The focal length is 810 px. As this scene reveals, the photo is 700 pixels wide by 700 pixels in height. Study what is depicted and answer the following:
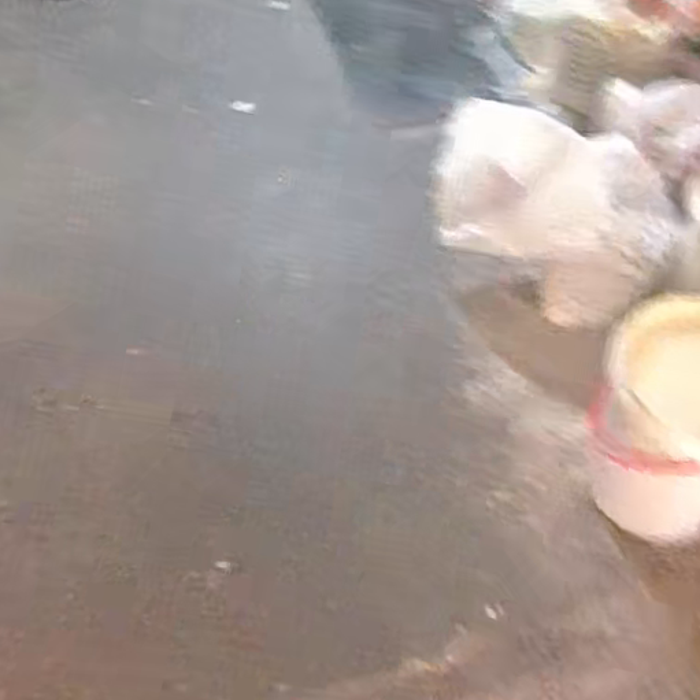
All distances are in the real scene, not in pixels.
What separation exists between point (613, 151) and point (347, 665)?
3.617 feet

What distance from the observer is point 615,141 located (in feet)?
5.311

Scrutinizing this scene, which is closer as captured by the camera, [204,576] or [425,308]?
[204,576]

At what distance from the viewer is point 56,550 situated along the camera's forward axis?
156.6 cm

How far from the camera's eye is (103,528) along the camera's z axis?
1643 millimetres

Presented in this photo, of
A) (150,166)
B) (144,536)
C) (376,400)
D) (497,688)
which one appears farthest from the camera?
(150,166)

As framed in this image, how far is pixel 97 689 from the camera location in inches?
55.81

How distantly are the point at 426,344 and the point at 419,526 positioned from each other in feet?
1.480

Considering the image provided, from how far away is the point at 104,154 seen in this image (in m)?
2.748

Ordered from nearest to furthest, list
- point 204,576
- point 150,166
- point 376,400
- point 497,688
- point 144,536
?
point 497,688
point 204,576
point 144,536
point 376,400
point 150,166

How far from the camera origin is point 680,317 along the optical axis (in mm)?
1383

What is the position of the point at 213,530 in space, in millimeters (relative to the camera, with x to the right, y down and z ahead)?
(-272, 358, 1641)

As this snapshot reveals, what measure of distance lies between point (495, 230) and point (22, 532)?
1142 mm

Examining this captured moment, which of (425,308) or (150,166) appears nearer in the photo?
(425,308)

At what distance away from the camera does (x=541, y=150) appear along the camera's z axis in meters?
1.713

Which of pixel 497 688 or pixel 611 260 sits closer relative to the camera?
pixel 497 688

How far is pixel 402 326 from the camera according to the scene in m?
1.881

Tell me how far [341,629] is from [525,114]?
44.12 inches

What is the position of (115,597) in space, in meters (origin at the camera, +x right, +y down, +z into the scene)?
(-0.422, 0.446, 1.501)

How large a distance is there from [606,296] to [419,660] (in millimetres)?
801

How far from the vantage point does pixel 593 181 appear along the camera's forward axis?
64.72 inches

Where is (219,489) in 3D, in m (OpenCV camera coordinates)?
(-0.269, 0.288, 1.705)

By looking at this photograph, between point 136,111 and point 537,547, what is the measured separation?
6.737 ft
